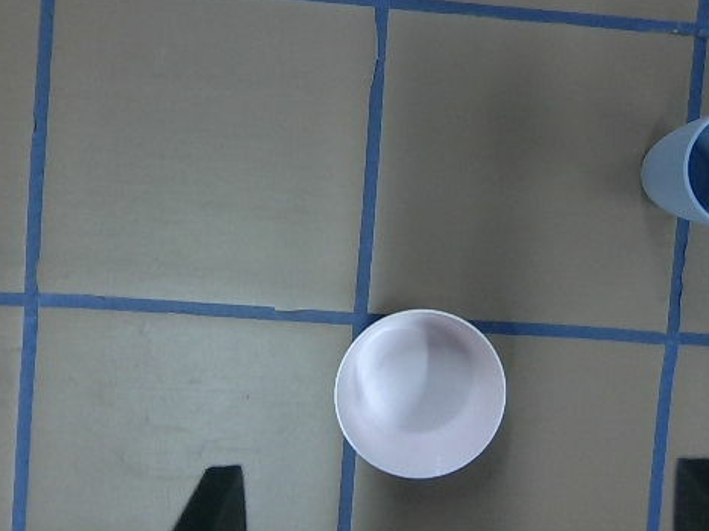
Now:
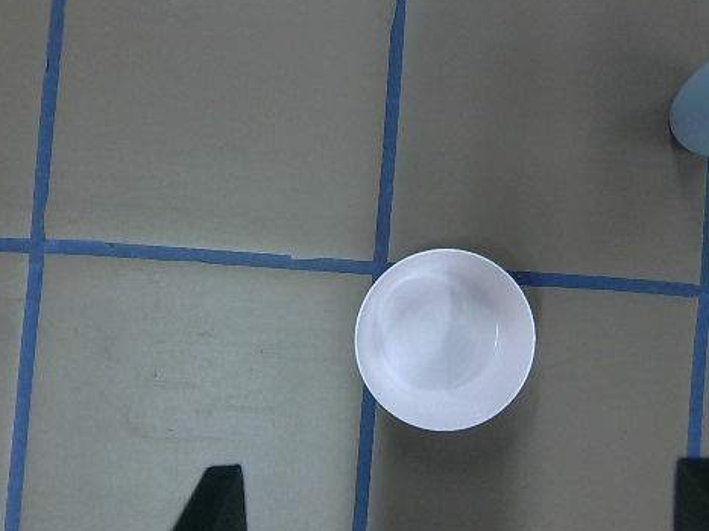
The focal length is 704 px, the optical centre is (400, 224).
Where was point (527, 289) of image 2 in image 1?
[501, 339]
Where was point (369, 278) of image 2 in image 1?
[350, 329]
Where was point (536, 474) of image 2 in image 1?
[507, 509]
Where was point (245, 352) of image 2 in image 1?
[232, 399]
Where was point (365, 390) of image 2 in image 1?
[344, 438]
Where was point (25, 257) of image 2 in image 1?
[20, 310]
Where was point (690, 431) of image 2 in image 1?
[653, 470]
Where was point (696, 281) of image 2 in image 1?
[663, 329]
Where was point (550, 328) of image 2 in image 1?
[522, 374]
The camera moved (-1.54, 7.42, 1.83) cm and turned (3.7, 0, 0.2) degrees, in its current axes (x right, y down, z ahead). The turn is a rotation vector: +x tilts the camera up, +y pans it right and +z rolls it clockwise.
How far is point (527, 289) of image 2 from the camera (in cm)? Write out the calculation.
In image 1: (501, 339)
Lens distortion: small
Without the rotation = (501, 339) rotated by (-3.7, 0, -0.2) degrees = (503, 386)
Parallax in y = 386 - 289 = 97 px
Pixels from centre = 386 - 224 = 162 px
Depth = (focal length * move down - pixels from centre * move ahead) / parallax = (704 * 7.42 - 162 * 1.83) / 97 = (5223.68 - 296.46) / 97 = 4927.22 / 97 = 50.8 cm
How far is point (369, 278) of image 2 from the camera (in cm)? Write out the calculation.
In image 1: (350, 329)
Lens distortion: small
Without the rotation = (350, 329) rotated by (-3.7, 0, -0.2) degrees = (350, 376)
Parallax in y = 376 - 278 = 98 px
Pixels from centre = 376 - 224 = 152 px
Depth = (focal length * move down - pixels from centre * move ahead) / parallax = (704 * 7.42 - 152 * 1.83) / 98 = (5223.68 - 278.16) / 98 = 4945.52 / 98 = 50.5 cm
